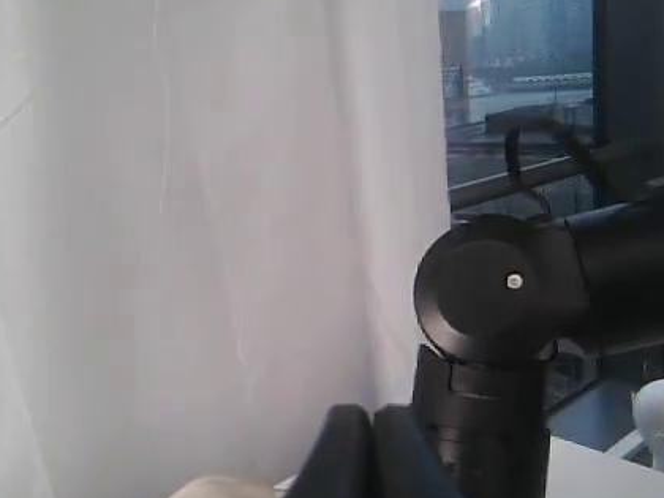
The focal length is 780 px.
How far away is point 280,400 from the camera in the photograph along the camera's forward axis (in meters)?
0.906

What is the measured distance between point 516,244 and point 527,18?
2139mm

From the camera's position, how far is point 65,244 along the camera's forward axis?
0.718 metres

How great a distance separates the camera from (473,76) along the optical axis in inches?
96.10

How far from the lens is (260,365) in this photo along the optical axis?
878mm

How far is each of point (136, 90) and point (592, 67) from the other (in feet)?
5.801

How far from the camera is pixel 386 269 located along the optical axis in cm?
91.8

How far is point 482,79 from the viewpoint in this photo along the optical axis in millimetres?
2424

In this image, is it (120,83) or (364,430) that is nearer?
(364,430)

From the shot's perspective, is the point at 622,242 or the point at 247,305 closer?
the point at 622,242

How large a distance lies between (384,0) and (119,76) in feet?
0.963

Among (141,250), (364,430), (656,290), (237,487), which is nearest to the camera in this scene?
(364,430)

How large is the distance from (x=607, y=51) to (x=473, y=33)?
0.432 metres

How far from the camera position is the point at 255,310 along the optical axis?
858 mm

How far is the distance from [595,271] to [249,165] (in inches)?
21.40

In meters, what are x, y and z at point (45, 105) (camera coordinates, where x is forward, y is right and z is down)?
(0.681, -0.245, -0.123)

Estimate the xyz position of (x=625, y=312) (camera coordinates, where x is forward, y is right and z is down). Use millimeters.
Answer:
(316, 120, 26)

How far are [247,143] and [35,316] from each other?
26.5cm

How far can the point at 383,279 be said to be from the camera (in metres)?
0.924

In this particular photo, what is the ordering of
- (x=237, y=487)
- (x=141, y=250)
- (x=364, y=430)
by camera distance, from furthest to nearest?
(x=141, y=250), (x=237, y=487), (x=364, y=430)

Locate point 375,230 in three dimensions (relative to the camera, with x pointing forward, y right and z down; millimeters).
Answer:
(908, 51, -22)

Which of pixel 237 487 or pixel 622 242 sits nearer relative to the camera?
pixel 622 242

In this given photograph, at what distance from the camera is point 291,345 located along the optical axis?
0.898 meters
